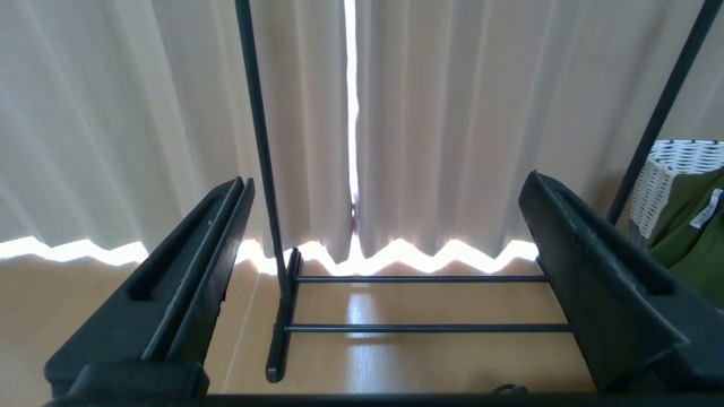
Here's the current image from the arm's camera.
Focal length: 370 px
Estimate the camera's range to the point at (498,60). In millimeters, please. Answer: 786
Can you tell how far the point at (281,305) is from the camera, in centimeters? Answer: 94.9
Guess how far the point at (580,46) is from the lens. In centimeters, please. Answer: 76.2
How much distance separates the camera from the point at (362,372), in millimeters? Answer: 837
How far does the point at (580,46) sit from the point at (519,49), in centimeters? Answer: 12.6
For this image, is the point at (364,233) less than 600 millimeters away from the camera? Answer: no
